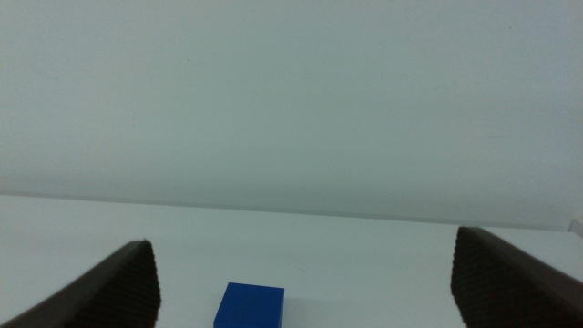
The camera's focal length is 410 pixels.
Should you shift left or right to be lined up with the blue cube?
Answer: Left
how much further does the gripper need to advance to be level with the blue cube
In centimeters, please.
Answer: 20.4 centimetres
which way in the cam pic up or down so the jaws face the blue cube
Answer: Down
